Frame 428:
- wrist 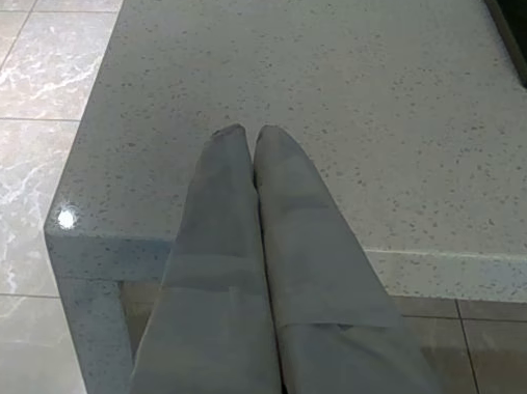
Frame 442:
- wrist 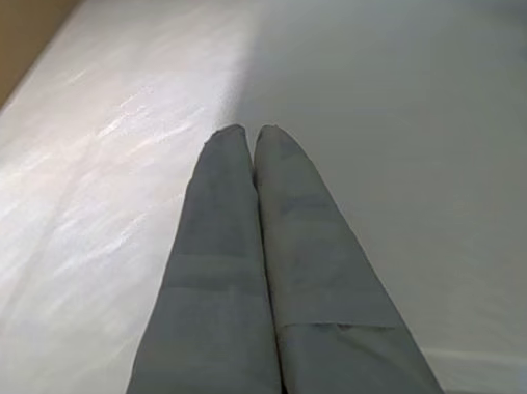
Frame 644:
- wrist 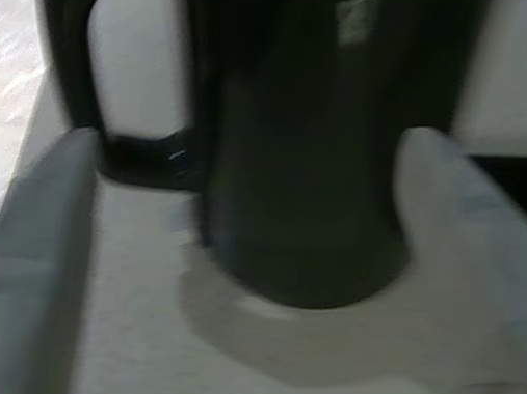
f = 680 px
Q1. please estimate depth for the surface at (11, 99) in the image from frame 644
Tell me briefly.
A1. Somewhere near 172.0 cm.

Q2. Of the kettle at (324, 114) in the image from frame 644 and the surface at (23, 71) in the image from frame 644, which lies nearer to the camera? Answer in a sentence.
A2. The kettle at (324, 114) in the image from frame 644 sits closer.

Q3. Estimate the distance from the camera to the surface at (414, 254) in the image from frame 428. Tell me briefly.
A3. Looks like 40.1 cm.

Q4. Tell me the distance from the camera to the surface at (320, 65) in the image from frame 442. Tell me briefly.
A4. Approximately 68.5 cm.

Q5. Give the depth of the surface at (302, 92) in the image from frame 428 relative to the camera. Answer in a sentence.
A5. The camera is 49.4 cm from the surface at (302, 92) in the image from frame 428.

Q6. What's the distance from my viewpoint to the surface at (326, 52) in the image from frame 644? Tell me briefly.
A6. The depth is 22.5 cm.

